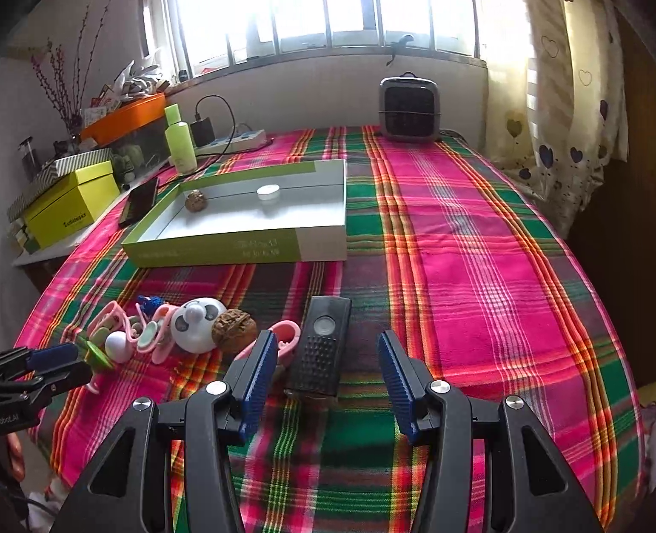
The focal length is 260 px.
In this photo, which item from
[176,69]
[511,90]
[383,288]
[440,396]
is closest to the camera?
[440,396]

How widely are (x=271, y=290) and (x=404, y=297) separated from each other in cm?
10.2

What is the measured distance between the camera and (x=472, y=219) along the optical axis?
24.8cm

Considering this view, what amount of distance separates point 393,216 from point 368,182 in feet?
0.291

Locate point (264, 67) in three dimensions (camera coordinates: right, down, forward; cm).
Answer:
(-16.9, -54.2, 54.4)

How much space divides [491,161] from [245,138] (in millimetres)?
641

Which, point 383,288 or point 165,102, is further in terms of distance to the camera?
point 165,102

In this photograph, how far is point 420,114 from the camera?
1.338 ft

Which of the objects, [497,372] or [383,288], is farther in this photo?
[383,288]

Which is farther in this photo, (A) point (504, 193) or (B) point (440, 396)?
(A) point (504, 193)

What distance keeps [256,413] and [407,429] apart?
0.049 meters

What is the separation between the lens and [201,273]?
0.743 feet

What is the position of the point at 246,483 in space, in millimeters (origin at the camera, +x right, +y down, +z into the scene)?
(-42, 114, 97)

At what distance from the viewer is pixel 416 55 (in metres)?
0.493

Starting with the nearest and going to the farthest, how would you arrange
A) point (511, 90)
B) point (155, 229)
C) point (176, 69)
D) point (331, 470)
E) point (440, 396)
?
point (440, 396) < point (331, 470) < point (155, 229) < point (511, 90) < point (176, 69)

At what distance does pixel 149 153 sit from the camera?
0.574 meters

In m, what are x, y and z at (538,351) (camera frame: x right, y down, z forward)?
(0.147, 0.058, 0.132)

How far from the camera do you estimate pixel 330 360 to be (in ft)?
0.432

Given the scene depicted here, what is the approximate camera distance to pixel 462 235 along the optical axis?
230mm

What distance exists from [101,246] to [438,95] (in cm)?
64.3

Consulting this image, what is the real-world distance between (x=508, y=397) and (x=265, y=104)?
2.552 feet

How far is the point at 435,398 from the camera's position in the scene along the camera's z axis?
2.73 inches

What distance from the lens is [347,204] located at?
0.288 m
